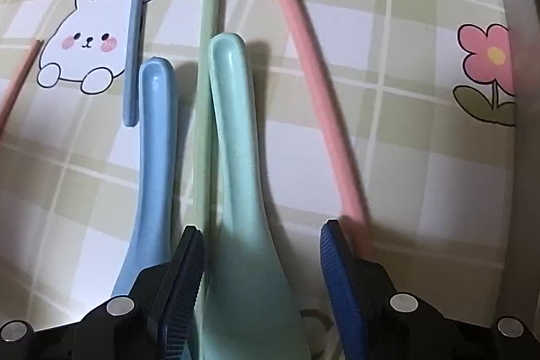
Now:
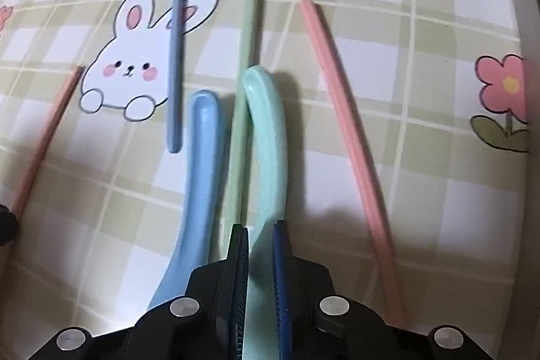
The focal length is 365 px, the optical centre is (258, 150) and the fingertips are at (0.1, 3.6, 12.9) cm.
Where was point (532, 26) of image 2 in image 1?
out of view
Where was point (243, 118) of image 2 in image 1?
[208, 88]
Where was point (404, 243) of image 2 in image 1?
[383, 223]
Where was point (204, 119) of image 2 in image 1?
[155, 88]
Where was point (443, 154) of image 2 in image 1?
[424, 126]
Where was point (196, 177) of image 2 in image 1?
[150, 151]
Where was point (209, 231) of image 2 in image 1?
[167, 212]
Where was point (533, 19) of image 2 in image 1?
out of view
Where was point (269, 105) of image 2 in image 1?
[239, 73]
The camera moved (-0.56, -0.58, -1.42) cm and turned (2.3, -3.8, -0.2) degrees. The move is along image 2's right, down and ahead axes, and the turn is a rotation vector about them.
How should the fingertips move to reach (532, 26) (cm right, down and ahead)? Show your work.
Match in image 1: out of view, so can't triangulate
Depth by eye ≈ 12.8 cm
Right of the camera ≈ 12.9 cm
Down from the camera ≈ -5.8 cm
From the fingertips = (right, down, depth) - fingertips = (12.9, -5.8, 12.8) - (0.1, 3.6, 12.9) = (12.8, -9.4, -0.1) cm
Between the fingers? no
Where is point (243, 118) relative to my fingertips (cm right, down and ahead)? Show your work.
Match in image 1: (208, 88)
Lens distortion: too large to triangulate
Depth by eye ≈ 17.2 cm
Right of the camera = (x - centre x) · depth / focal length = (243 - 258) · 17.2 / 365 = -0.7 cm
Down from the camera = (y - centre y) · depth / focal length = (118 - 150) · 17.2 / 365 = -1.5 cm
From the fingertips = (right, down, depth) - fingertips = (-0.7, -1.5, 17.2) - (0.1, 3.6, 12.9) = (-0.8, -5.1, 4.3) cm
Between the fingers? no
